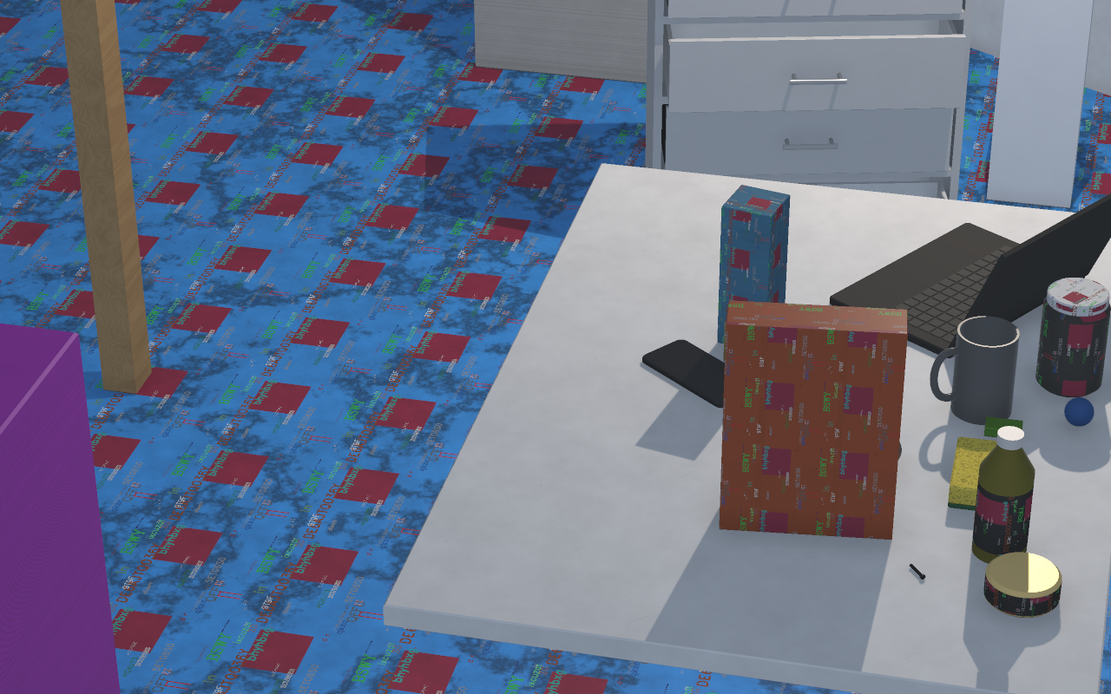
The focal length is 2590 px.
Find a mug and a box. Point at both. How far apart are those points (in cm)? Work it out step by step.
Mug: at (981, 369), depth ≈ 319.0 cm
Box: at (752, 249), depth ≈ 331.0 cm
Difference across the image ≈ 31.3 cm
Depth difference = 331.0 − 319.0 = 12.0 cm
Total distance = √(difference across the image² + depth difference²) = √(31.3² + 12.0²) = 33.5 cm
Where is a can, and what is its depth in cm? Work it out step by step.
Pixel: (1022, 585)
Edges: (984, 581), (1061, 588)
Size in pixels = √((1061 − 984)² + (588 − 581)²) = 77 px
Real size ≈ 8.5 cm
Depth = focal length × real size / size in pixels = 2590 × 8.5 / 77 = 285.9 cm
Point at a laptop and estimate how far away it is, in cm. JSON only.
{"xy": [966, 265], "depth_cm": 355.6}
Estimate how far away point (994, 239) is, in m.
3.62
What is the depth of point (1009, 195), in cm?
533.5
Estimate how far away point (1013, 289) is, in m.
3.34
